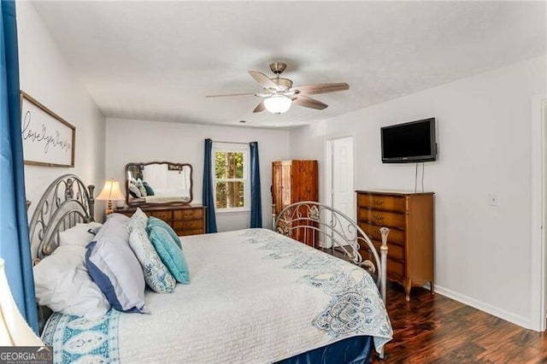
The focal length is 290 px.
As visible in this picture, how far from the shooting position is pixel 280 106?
8.11ft

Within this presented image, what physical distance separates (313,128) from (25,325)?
516 centimetres

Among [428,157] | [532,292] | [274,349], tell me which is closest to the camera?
[274,349]

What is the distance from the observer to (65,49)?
7.24 feet

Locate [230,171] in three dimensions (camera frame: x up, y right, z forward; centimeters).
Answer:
(22, -87, 580)

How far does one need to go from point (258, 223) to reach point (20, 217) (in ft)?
16.1

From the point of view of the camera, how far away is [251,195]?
19.2 feet

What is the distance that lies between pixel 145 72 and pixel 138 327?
2.26 metres

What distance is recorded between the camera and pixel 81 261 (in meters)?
1.60

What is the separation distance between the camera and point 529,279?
102 inches

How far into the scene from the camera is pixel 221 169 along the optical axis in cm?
571

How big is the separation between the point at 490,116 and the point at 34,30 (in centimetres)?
375

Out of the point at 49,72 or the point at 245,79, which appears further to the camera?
the point at 245,79

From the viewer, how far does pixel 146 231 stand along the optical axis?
2.06m

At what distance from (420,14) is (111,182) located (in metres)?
3.75

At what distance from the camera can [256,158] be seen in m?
5.84

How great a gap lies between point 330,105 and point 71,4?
3147mm

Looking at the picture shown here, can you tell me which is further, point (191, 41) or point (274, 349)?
point (191, 41)

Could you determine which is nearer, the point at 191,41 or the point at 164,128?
the point at 191,41

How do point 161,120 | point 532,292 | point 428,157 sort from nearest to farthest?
point 532,292 → point 428,157 → point 161,120

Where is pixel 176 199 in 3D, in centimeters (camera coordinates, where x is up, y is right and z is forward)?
(-32, -176, 524)

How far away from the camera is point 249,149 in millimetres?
5902

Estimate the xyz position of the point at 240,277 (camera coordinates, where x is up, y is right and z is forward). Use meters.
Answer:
(-0.65, -0.22, 1.96)
